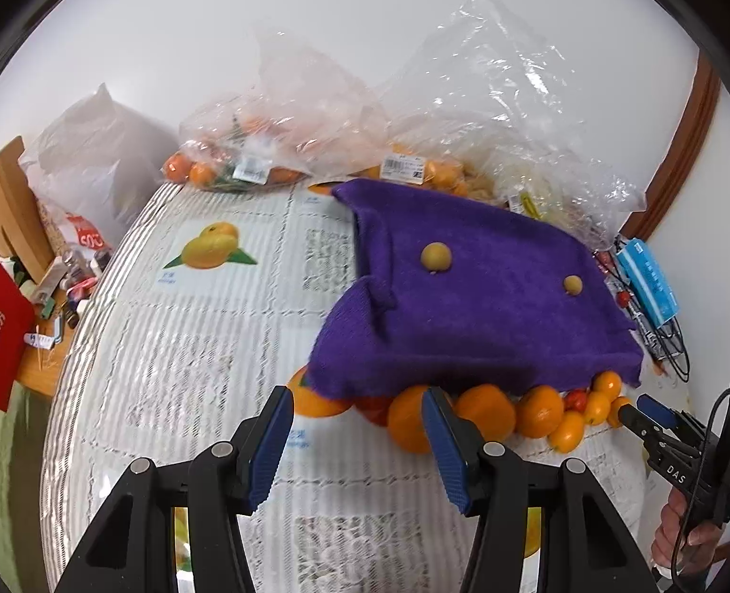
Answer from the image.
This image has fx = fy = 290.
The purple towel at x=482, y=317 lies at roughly 24 centimetres from the camera.
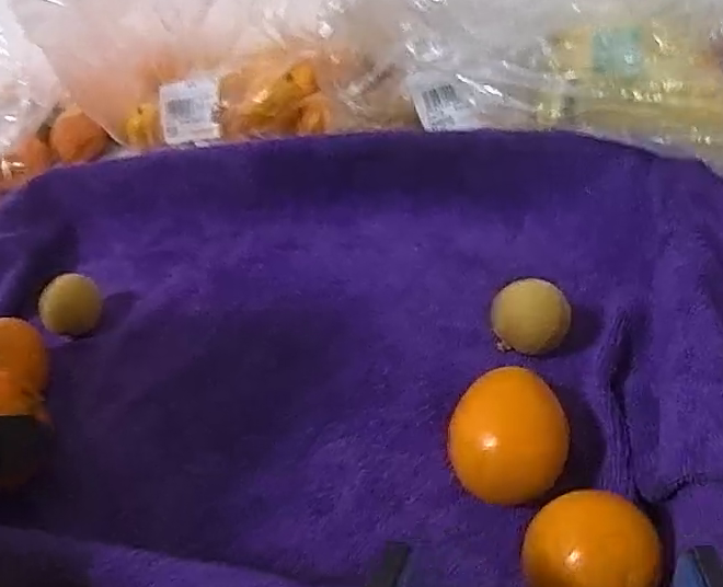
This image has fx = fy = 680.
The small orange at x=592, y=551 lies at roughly 13 centimetres from the camera.
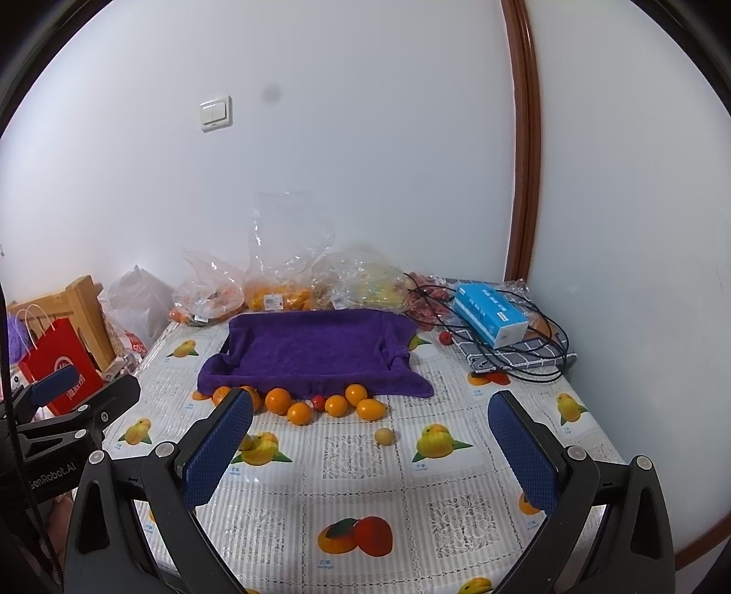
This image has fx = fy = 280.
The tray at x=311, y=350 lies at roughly 53 centimetres from the camera.
